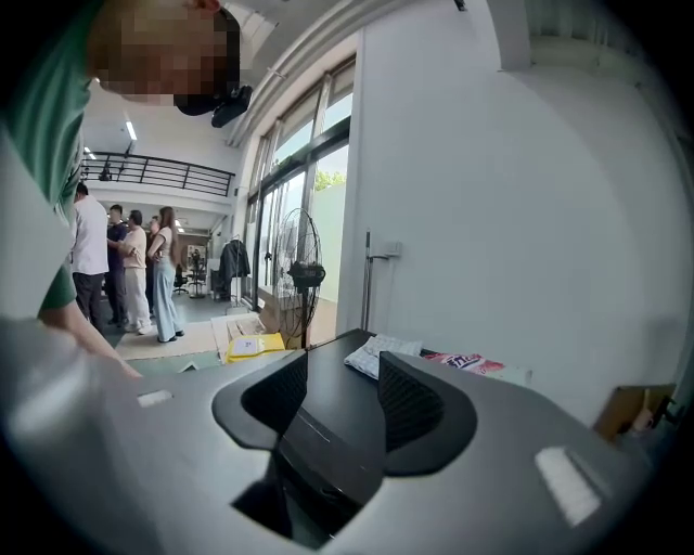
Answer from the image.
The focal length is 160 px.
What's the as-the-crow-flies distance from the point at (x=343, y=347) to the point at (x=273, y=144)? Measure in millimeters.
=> around 3818 mm
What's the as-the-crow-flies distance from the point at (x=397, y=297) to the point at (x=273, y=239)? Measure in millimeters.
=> around 2169 mm
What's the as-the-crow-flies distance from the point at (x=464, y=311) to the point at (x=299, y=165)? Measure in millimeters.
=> around 2430 mm
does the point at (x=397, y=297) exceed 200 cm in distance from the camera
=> no
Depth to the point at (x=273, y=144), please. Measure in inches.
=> around 105.9 in
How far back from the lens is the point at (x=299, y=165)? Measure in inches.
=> around 78.9 in
